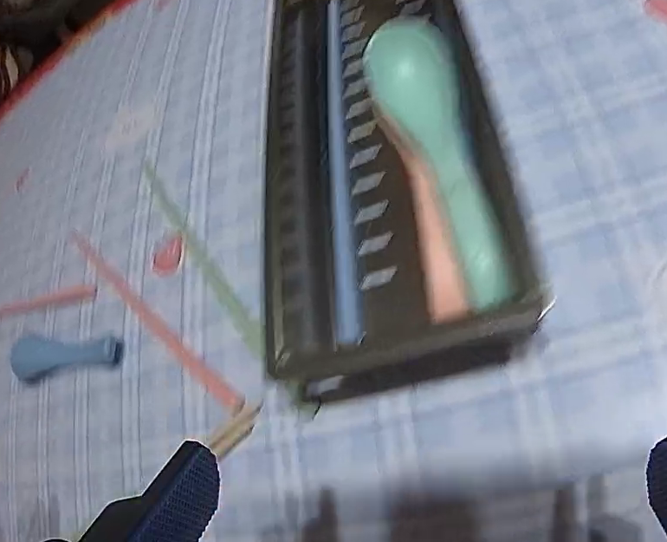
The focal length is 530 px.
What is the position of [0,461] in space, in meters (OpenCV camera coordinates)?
(-0.266, 0.140, 0.336)

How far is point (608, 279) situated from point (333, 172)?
134mm

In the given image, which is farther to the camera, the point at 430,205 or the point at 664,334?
the point at 430,205

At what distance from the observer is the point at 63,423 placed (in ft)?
0.991

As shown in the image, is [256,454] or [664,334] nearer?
[664,334]

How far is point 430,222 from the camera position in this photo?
0.635ft

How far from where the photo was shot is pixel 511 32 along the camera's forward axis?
23.5cm

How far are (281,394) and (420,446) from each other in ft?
0.220

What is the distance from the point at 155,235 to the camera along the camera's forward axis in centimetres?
31.2

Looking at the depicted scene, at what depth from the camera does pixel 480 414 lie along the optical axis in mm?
178

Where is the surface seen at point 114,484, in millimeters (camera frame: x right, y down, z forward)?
(-125, 114, 260)

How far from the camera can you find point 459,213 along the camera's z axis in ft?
0.605

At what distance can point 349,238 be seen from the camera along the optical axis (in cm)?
23.1

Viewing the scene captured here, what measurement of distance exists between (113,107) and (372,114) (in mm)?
273

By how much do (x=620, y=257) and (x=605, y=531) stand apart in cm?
9.7

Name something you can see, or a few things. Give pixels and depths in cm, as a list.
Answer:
- blue chopstick (340, 181): 24.4 cm
- green spoon (432, 120): 21.1 cm
- pink spoon (446, 268): 18.6 cm

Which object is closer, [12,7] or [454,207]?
[454,207]

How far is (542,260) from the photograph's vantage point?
186 millimetres
